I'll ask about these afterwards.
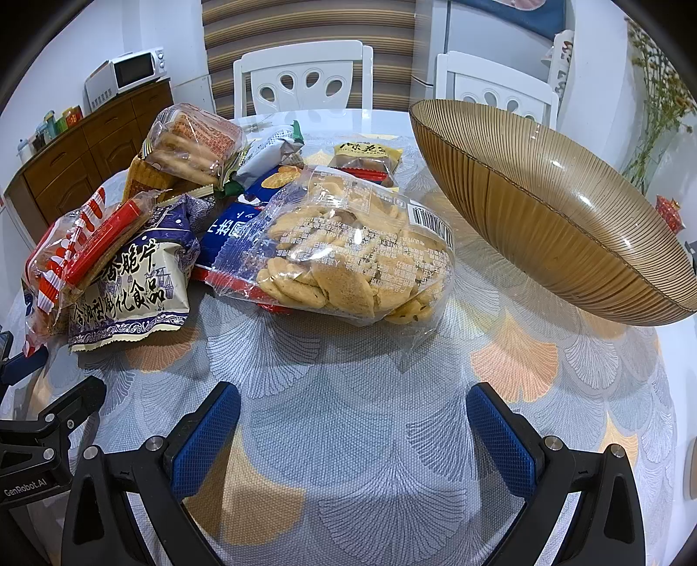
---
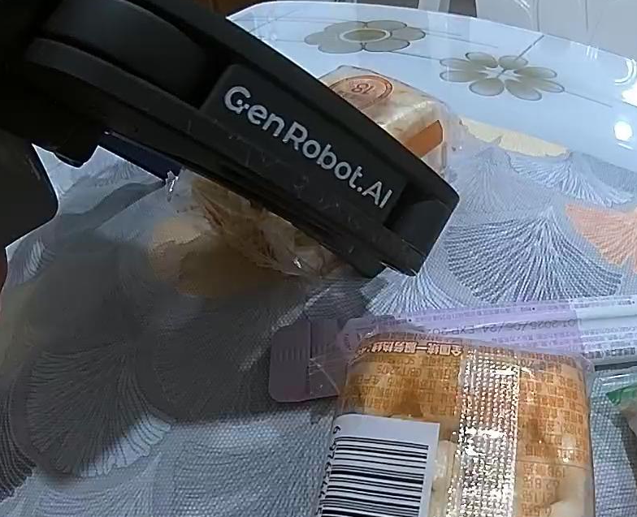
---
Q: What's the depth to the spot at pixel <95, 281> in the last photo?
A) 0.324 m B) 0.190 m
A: B
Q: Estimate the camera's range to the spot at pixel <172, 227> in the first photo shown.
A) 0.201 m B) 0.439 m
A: A
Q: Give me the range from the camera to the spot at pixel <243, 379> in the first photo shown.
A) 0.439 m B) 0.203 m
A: B
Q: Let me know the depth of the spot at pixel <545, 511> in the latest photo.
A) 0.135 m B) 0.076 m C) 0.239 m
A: B
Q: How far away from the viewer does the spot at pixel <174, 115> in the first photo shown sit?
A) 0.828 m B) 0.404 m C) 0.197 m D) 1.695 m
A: C
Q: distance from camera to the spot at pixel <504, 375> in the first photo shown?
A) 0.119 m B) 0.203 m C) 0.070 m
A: B
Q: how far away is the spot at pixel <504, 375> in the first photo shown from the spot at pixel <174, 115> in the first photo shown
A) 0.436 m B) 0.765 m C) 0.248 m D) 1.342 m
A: A
